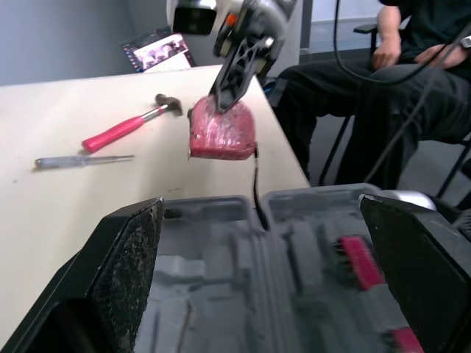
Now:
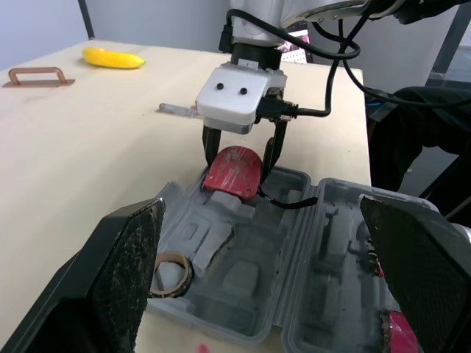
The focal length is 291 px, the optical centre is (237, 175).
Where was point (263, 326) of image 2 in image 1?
out of view
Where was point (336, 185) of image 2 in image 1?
[279, 198]
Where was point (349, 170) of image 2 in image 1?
[280, 174]
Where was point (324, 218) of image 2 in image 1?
[282, 243]
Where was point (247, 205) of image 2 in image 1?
[193, 260]
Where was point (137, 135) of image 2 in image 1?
[17, 212]
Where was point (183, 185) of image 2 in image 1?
hidden
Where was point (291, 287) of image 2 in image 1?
[285, 352]
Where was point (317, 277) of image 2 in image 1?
[305, 320]
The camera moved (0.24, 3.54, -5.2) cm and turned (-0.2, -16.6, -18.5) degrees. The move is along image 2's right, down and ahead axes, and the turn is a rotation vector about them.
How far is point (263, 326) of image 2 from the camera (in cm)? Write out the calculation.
Same point in image 1: out of view, so can't triangulate
Estimated depth ≈ 19.9 cm
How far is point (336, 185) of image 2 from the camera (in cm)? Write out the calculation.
Same point in image 1: (279, 198)
Lens distortion: small
Corrected for the turn = (279, 198) rotated by (0.2, 16.6, 18.5) degrees = (359, 226)
Parallax in y = 226 − 185 = 41 px
Pixels from centre = 226 − 175 = 51 px
Depth = (focal length × move down − pixels from centre × move ahead) ÷ parallax = (291 × 3.54 − 51 × (-5.2)) ÷ 41 = (1030.14 − (-265.2)) ÷ 41 = 1295.34 ÷ 41 = 31.6 cm
